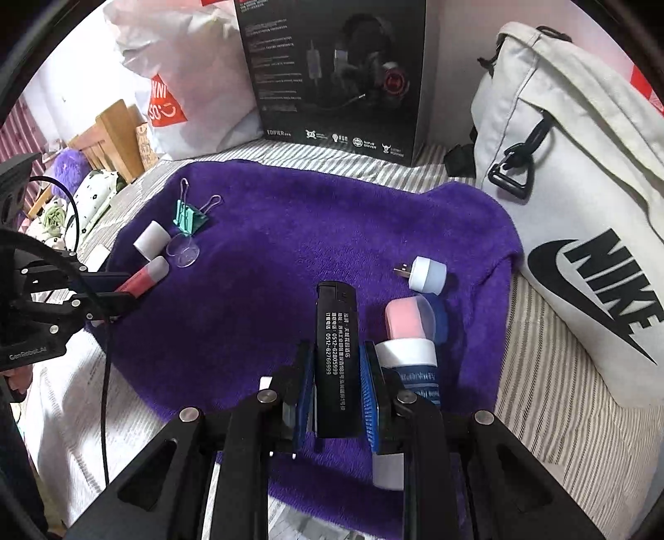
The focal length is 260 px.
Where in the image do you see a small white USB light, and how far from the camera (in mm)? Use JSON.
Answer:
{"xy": [425, 274], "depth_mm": 157}

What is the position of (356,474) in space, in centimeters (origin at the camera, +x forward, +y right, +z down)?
(11.3, 1.1, 10.7)

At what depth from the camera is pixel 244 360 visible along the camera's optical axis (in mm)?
155

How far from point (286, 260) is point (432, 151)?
0.238 metres

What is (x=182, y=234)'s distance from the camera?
22.0 cm

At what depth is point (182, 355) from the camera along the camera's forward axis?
157mm

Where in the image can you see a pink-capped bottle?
(409, 337)

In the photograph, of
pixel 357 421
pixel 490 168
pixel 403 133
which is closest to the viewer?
pixel 357 421

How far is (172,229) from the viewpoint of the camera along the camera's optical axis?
0.227m

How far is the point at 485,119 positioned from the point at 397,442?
0.215m

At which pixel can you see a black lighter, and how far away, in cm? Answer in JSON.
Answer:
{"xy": [334, 366], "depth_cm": 11.4}

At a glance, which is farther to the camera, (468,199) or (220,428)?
(468,199)

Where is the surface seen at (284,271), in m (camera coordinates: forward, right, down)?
(0.190, -0.040, -0.008)

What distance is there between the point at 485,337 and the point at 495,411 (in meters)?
0.055

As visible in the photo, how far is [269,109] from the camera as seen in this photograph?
0.268 meters

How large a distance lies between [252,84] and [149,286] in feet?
0.893

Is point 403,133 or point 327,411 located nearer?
point 327,411

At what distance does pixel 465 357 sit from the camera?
13.8cm

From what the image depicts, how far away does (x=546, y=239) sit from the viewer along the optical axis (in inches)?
5.15

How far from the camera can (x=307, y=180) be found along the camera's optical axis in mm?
203
